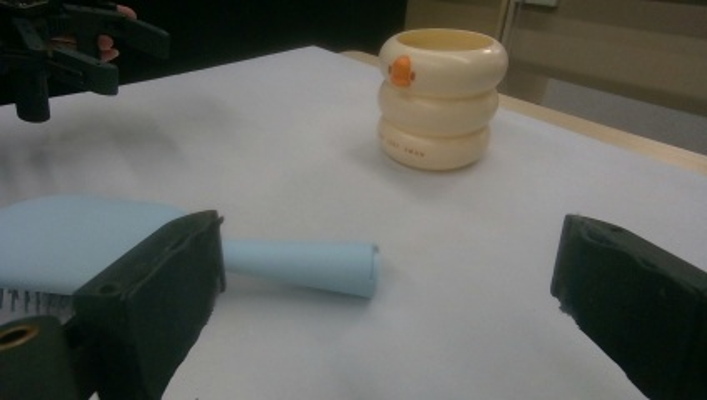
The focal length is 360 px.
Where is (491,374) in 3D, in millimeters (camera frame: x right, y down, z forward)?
(65, 82, 170)

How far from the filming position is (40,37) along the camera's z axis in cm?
26.3

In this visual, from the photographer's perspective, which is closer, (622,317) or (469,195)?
(622,317)

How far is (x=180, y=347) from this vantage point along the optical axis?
69 mm

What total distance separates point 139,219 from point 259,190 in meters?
0.102

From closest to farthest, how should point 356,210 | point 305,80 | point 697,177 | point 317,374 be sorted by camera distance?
point 317,374 → point 356,210 → point 697,177 → point 305,80

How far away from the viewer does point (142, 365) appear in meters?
0.059

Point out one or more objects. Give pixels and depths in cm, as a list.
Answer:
- holder (441, 95): 27.3 cm

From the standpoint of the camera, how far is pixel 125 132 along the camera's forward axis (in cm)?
38.2

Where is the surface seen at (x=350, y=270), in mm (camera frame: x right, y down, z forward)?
(-1, 38, 196)

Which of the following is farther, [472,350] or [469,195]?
[469,195]

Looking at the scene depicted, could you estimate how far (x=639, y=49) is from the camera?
130.8 centimetres

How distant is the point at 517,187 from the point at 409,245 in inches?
4.68

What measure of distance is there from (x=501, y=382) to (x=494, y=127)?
0.287 meters

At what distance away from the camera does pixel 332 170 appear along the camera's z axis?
0.320 metres

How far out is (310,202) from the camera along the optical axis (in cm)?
28.3

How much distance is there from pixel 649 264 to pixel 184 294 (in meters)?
0.087

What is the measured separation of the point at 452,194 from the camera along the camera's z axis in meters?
0.290
